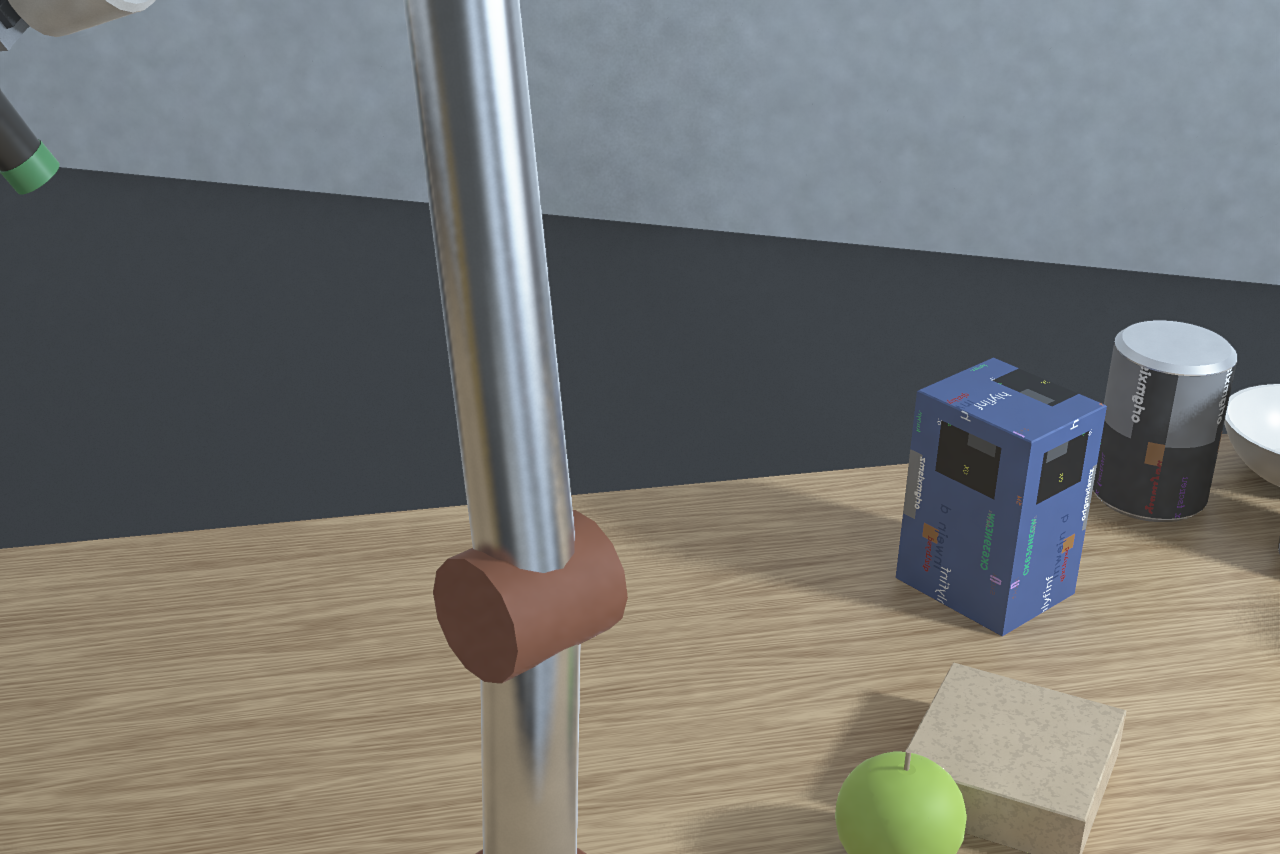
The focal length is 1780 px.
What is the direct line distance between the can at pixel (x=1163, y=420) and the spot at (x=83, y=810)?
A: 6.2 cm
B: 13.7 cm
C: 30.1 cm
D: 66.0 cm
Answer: D
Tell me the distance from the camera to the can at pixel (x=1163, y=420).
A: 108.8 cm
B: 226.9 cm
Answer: A
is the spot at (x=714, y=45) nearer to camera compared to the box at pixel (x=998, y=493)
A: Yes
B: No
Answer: B
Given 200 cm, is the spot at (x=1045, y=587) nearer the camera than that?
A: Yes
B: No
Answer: A
